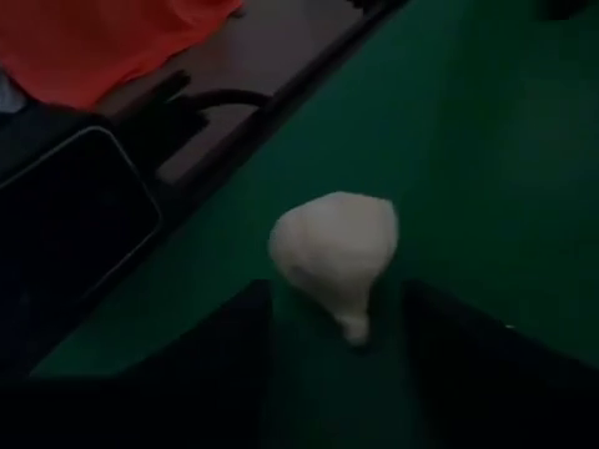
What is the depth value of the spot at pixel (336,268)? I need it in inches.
3.9
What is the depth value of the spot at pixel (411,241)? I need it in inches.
5.0
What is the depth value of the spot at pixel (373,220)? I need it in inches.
4.1
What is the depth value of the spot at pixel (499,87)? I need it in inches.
6.7
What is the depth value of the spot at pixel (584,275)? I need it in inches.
4.4
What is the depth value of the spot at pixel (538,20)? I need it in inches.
7.8
